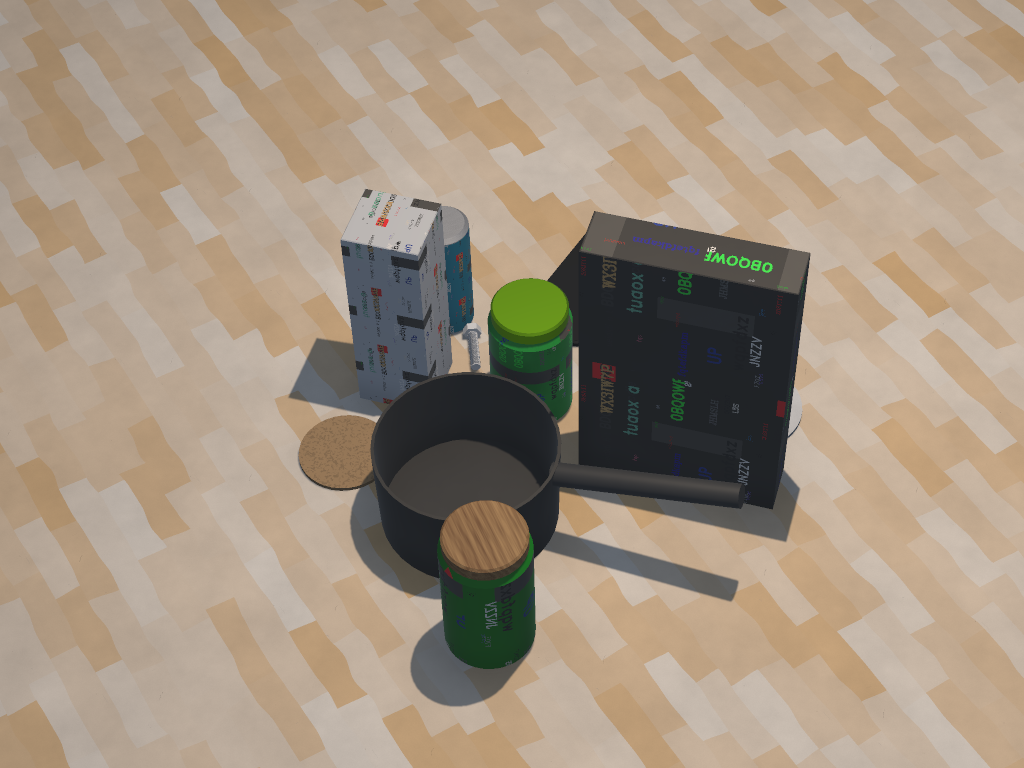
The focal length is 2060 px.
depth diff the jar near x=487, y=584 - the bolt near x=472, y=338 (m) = -0.33
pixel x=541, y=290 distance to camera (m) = 1.90
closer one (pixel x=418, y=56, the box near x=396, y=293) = box near x=396, y=293
